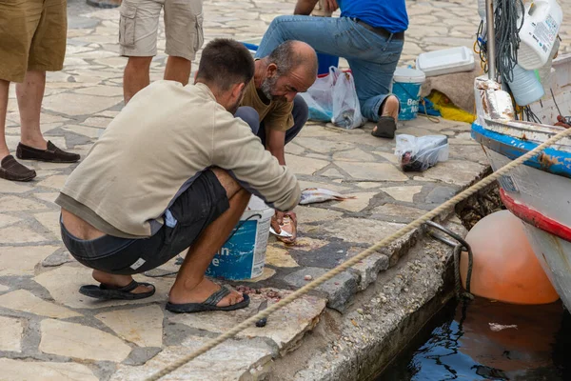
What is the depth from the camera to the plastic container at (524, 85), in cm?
869.8
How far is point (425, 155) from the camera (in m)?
9.994
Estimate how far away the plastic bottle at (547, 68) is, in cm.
914.1
